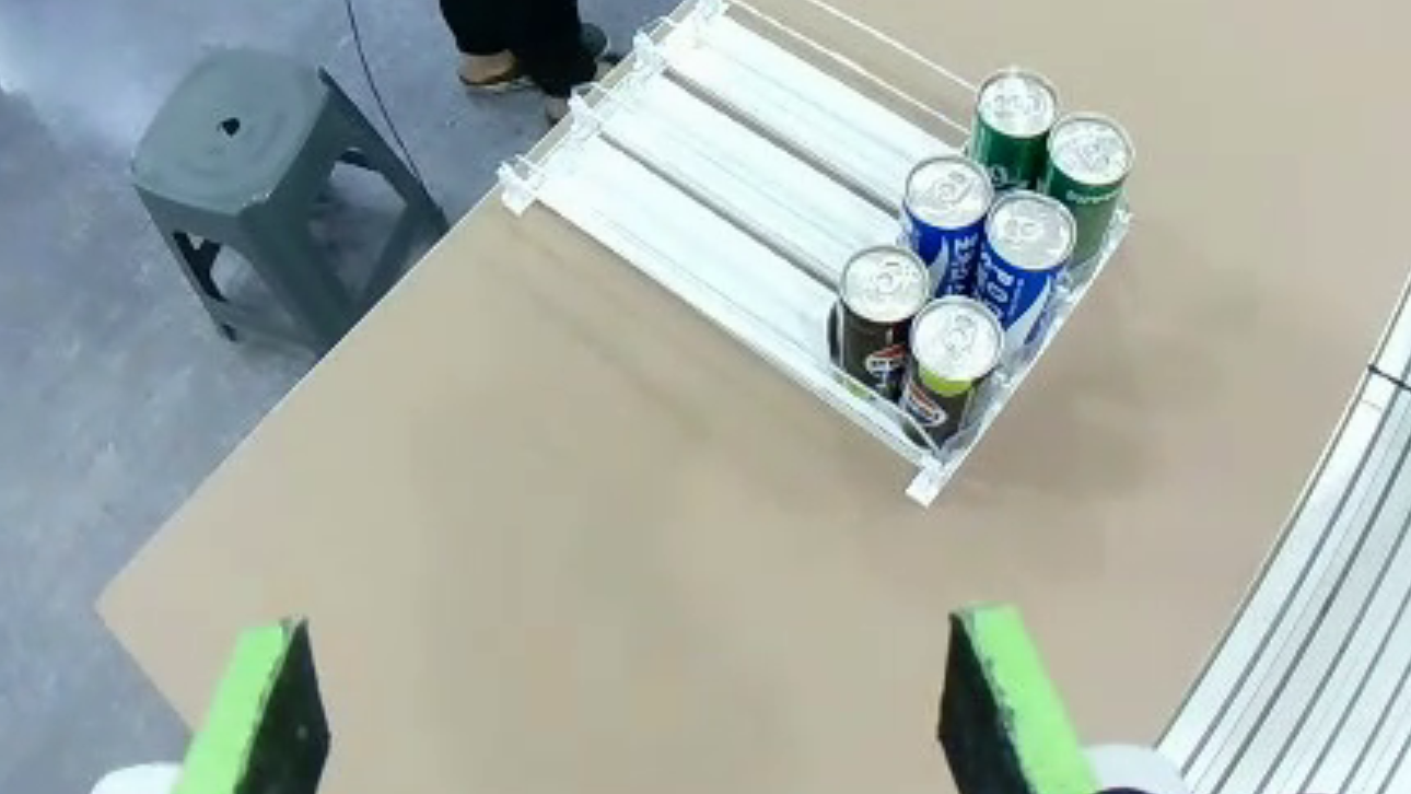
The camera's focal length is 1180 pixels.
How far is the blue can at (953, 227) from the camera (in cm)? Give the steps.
Physical size ≈ 4.7 cm
Endpoints: (903, 218), (984, 233)
Apparent size = √((984 - 903)² + (233 - 218)²) = 82 px
Depth = focal length · physical size / apparent size = 1180 · 4.7 / 82 = 67.6 cm
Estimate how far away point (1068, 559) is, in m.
0.683
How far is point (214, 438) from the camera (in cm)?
180.0
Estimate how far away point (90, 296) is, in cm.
196.7
